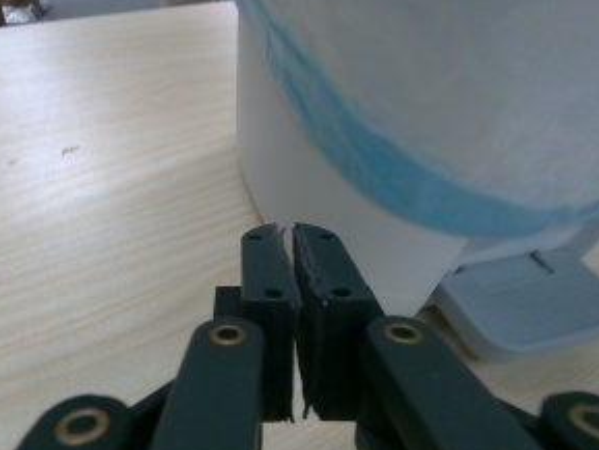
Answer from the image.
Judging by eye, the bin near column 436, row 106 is 11.8 centimeters from the camera.
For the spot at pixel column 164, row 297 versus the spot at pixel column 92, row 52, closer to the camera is the spot at pixel column 164, row 297.
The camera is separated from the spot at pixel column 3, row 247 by 19.7 centimeters.
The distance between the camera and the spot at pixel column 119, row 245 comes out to 21.1 centimeters.
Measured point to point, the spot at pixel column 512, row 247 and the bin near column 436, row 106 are 10.1 centimeters apart.
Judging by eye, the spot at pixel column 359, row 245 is 17.0 centimeters from the camera.
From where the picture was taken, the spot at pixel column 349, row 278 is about 8.6 centimeters away.
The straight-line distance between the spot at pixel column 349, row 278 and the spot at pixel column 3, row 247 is 18.6 centimeters.
